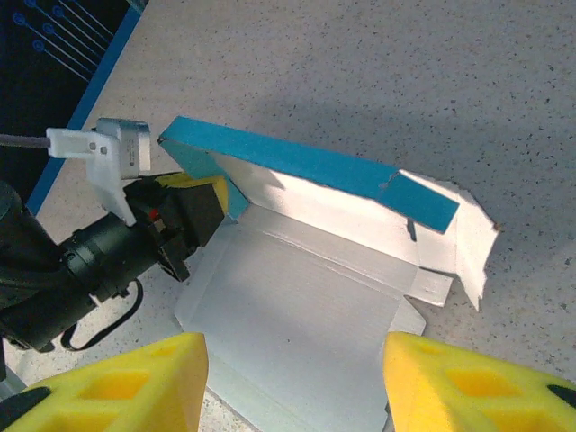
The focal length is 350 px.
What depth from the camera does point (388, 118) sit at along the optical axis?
0.349 meters

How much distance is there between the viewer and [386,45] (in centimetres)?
38.2

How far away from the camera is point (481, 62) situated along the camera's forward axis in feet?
1.065

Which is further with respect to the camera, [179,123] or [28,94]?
[28,94]

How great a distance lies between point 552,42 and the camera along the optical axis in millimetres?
302

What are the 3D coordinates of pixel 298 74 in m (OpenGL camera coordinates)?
(0.011, 0.176, -0.426)

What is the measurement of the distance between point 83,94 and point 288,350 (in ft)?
2.177

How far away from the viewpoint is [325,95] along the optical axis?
0.396 meters

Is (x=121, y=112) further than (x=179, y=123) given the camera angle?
Yes

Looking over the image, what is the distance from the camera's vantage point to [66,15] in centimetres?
63.9

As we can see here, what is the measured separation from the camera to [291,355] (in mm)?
312

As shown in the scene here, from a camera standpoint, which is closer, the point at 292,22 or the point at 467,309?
the point at 467,309

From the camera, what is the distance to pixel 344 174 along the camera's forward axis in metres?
0.212

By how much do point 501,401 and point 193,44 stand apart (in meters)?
0.613

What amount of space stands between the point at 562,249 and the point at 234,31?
19.19 inches

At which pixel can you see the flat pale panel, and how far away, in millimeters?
(307, 298), 323 millimeters

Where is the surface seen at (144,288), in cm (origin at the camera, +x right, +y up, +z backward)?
(-17.3, -8.2, -42.0)

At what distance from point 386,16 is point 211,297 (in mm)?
367
